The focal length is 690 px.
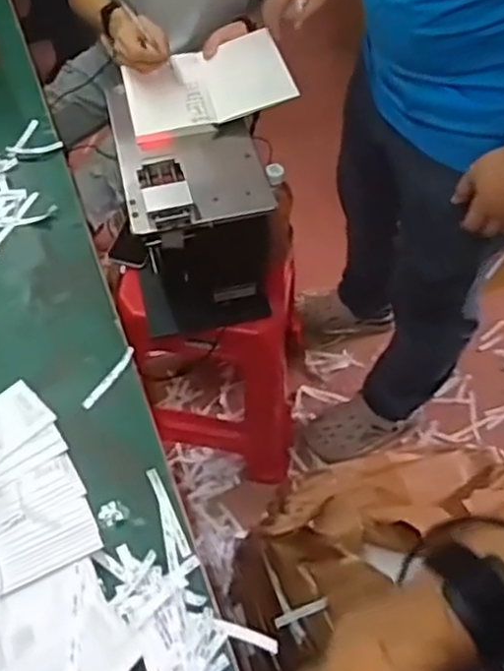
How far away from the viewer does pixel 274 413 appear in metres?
1.39

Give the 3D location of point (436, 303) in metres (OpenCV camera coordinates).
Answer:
(0.326, -0.064, 1.280)

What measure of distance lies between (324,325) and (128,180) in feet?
3.01

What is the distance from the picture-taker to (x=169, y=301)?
47.03 inches

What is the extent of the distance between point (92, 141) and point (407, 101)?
0.70 meters

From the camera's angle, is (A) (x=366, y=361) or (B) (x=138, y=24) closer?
(B) (x=138, y=24)

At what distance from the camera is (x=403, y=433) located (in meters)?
1.68

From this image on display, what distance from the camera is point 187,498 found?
1551mm

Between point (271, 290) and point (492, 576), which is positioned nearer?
point (492, 576)

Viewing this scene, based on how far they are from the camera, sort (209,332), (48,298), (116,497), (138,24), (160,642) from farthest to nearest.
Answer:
(209,332) → (138,24) → (48,298) → (116,497) → (160,642)

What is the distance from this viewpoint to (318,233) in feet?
5.58

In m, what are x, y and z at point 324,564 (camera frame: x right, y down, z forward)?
(0.088, 0.285, 0.967)

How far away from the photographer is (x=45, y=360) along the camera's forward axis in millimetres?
838

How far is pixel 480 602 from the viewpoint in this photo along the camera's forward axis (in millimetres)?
381

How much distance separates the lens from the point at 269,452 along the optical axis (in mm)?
1519

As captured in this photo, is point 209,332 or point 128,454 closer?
point 128,454

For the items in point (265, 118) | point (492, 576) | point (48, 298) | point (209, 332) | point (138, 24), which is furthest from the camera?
point (265, 118)

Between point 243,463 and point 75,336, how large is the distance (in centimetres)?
76.7

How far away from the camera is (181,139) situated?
40.96 inches

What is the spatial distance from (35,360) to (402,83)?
0.64 meters

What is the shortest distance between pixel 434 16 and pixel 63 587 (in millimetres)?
780

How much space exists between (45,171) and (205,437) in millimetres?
724

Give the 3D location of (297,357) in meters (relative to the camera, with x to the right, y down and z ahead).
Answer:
(0.105, 0.044, 1.703)
